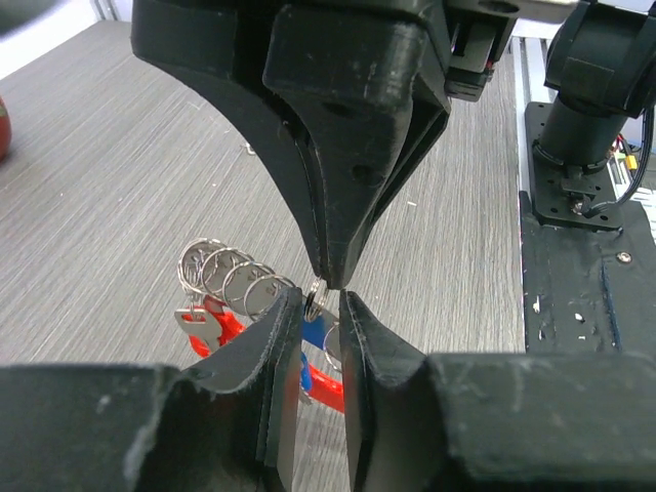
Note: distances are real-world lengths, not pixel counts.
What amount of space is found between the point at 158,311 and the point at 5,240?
0.591 feet

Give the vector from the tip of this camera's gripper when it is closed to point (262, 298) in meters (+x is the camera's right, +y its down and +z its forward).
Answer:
(-0.023, 0.002, 0.014)

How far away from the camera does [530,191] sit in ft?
1.248

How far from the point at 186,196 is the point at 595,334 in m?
0.360

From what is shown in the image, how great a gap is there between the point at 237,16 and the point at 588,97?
1.172 ft

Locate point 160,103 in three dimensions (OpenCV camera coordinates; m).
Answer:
(-0.217, -0.187, 0.515)

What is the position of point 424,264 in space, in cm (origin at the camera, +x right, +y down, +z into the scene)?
(7.7, 1.4, 32.4)

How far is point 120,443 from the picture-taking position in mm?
30

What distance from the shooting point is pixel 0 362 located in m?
0.279

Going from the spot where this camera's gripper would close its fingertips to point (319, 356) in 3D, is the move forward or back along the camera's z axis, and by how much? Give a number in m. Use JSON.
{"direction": "forward", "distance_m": 0.123}

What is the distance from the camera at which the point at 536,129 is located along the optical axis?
16.93 inches

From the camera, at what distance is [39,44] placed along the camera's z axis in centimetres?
64.3

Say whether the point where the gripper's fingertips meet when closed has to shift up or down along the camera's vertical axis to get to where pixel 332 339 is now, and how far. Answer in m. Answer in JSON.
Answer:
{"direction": "down", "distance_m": 0.019}

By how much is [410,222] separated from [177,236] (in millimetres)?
206

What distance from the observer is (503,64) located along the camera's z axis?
0.557 m

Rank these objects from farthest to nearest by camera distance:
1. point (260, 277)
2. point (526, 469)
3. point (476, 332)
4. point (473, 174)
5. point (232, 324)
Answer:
1. point (473, 174)
2. point (476, 332)
3. point (232, 324)
4. point (260, 277)
5. point (526, 469)

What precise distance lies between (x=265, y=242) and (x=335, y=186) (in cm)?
24.6

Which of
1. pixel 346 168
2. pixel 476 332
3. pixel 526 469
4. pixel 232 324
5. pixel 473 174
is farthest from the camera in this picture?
pixel 473 174

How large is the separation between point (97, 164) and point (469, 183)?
388 millimetres

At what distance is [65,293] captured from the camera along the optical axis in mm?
317

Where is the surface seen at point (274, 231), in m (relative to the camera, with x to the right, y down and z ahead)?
(-0.048, -0.015, 0.355)

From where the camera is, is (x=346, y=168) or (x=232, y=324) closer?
(x=346, y=168)

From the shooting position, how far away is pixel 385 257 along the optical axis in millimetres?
330

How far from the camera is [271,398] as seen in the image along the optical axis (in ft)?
0.194

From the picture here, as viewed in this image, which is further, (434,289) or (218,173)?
(218,173)

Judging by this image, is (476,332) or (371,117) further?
(476,332)

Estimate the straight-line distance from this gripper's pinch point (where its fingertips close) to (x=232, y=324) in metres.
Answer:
0.062
